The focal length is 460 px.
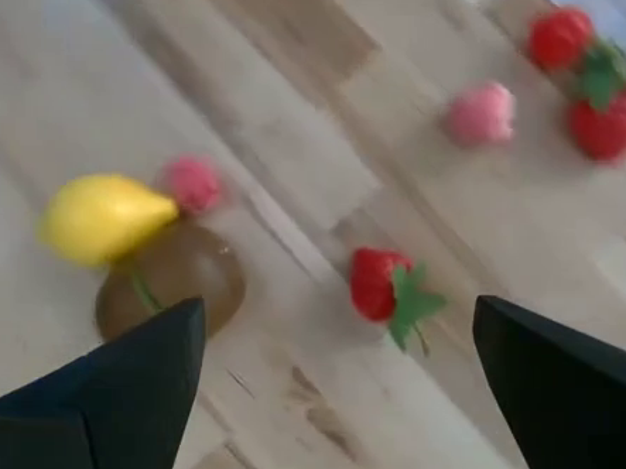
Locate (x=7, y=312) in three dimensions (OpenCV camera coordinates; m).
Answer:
(-0.162, 0.042, 0.236)

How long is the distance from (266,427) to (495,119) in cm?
17.3

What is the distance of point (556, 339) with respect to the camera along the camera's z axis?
0.080m

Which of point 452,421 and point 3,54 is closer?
point 452,421

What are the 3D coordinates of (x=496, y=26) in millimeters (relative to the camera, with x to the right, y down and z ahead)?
(87, -98, 219)

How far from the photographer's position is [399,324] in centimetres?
19.7

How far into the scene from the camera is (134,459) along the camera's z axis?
7.1cm

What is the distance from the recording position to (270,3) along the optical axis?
0.231 m

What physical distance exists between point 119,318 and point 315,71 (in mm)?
146

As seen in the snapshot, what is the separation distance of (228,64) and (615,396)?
21.7 centimetres

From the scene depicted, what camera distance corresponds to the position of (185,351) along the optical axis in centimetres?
9.1

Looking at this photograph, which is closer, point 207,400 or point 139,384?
point 139,384

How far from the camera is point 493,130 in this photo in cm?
19.7

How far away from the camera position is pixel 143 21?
0.781ft

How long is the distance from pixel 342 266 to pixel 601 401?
15.5 centimetres

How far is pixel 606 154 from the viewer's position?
203 mm

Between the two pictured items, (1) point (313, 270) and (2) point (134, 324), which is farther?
(1) point (313, 270)

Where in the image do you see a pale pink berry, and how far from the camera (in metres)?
(194, 182), 0.207 metres
